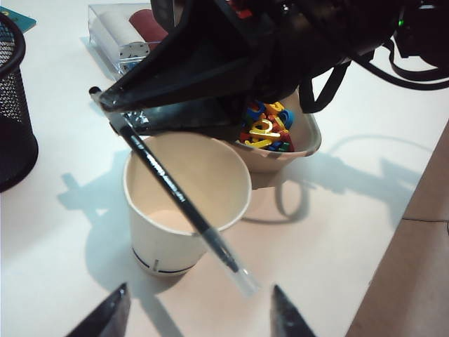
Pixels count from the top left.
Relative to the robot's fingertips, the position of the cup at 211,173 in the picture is higher.
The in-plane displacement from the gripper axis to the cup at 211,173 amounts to 0.01 m left and 0.03 m down.
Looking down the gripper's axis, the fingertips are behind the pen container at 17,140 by 0.14 m.
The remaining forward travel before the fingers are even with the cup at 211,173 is 0.13 m.
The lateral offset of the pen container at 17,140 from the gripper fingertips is 0.14 m left.
